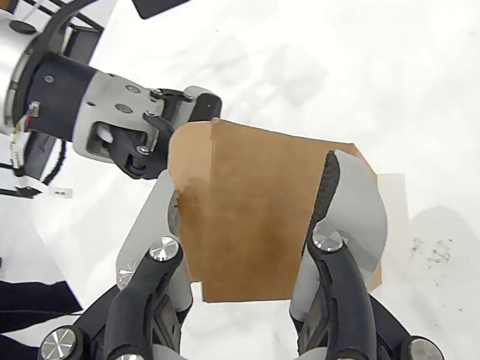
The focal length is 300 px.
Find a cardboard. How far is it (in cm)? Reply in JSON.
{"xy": [245, 185], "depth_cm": 12.3}
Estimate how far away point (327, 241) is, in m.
0.085
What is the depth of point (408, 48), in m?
0.233
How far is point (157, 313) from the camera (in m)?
0.074
